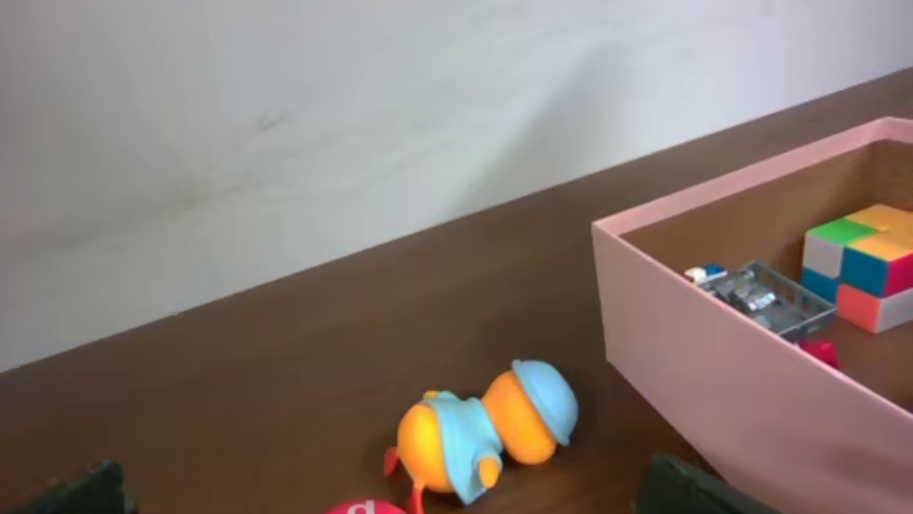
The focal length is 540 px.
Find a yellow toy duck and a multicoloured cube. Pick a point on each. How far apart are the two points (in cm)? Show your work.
Yellow toy duck: pixel (455, 432), depth ≈ 28.6 cm
Multicoloured cube: pixel (859, 247), depth ≈ 29.8 cm
Difference across the image ≈ 25.1 cm
Depth difference = 29.8 - 28.6 = 1.2 cm
Total distance = √(difference across the image² + depth difference²) = √(25.1² + 1.2²) = 25.1 cm
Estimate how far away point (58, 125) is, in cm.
53.4
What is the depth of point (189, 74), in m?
0.529
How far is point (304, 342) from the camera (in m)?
0.494
